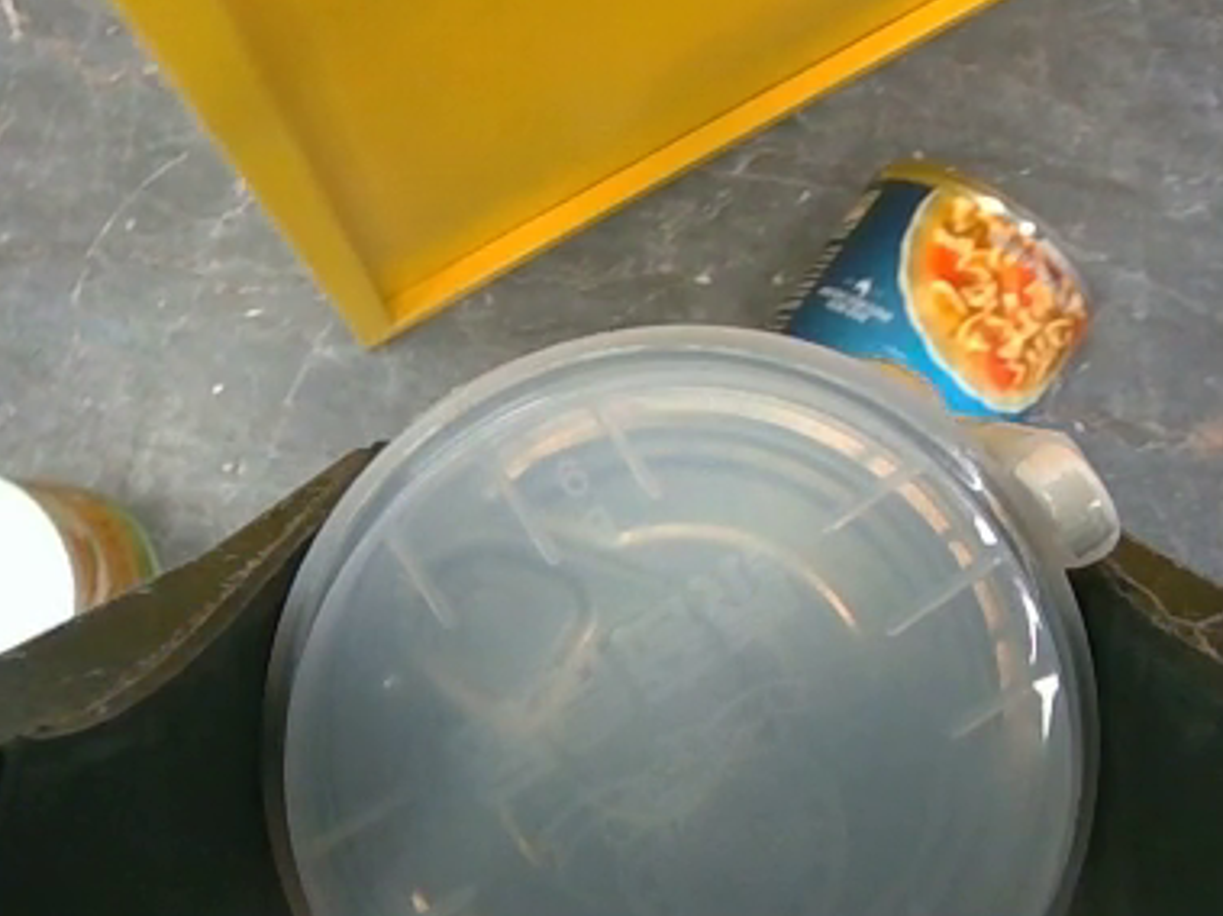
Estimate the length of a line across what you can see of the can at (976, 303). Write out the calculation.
Real size ≈ 7.8 cm
Endpoints: (841, 236), (1072, 352)
Size in the image = sqrt((1072 - 841)^2 + (352 - 236)^2) = 258 px
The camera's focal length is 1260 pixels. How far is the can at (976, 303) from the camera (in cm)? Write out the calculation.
Distance from the camera = focal length * real size / size in the image = 1260 * 7.8 / 258 = 38.1 cm
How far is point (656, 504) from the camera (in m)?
0.10
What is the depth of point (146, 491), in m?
0.40
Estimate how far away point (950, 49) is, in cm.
46.8
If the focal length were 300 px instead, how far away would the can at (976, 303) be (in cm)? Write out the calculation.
Distance from the camera = focal length * real size / size in the image = 300 * 7.8 / 258 = 9.1 cm
